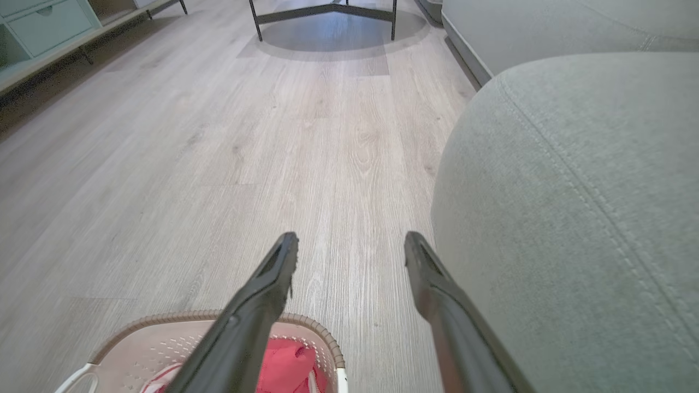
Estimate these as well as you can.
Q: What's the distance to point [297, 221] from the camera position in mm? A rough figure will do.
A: Point [297, 221] sits about 595 millimetres away.
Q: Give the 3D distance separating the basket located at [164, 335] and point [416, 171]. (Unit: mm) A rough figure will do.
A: Estimated: 573 millimetres.
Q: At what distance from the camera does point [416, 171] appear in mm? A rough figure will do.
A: It's 671 millimetres away.
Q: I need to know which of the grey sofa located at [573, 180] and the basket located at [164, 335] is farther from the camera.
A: The basket sits farther back.
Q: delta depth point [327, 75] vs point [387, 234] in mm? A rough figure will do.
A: Just about 556 millimetres.
